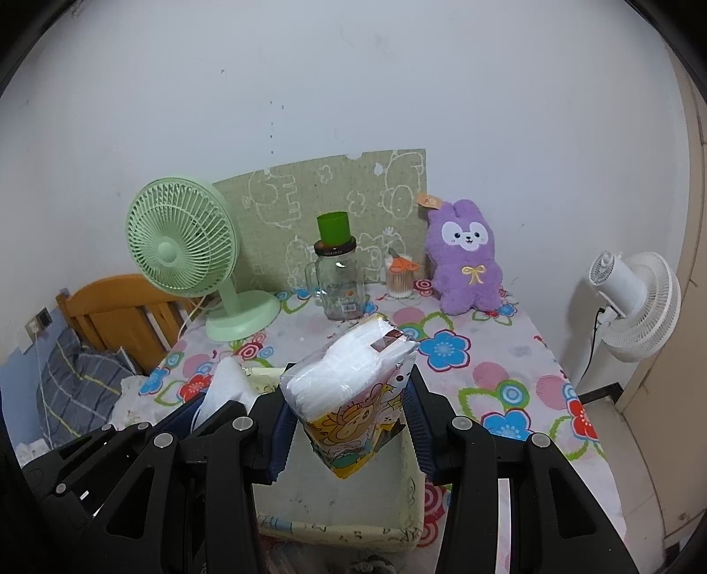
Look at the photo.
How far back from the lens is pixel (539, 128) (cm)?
About 38.9 centimetres
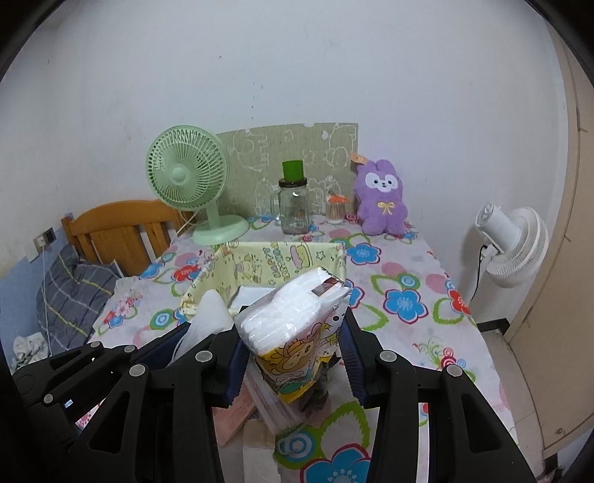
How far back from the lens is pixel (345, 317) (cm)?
About 10.5 centimetres
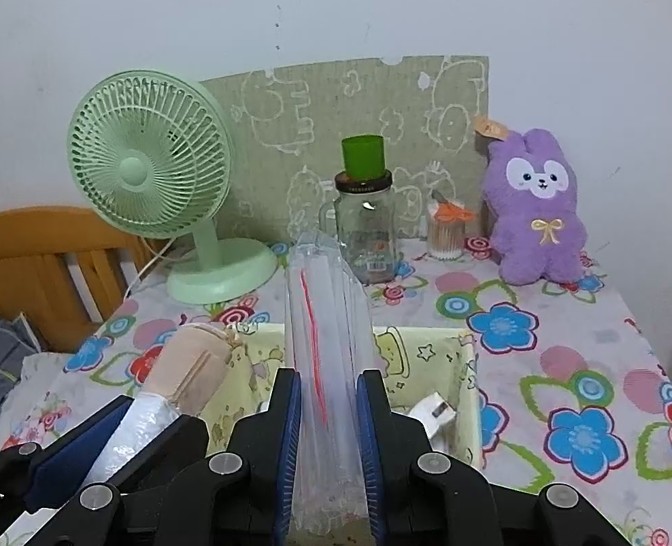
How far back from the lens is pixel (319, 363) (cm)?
About 13.9 centimetres
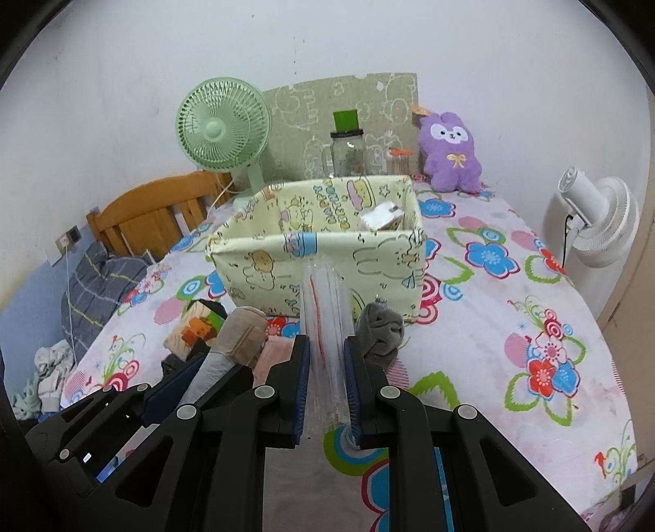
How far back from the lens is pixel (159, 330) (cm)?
About 28.0 centimetres
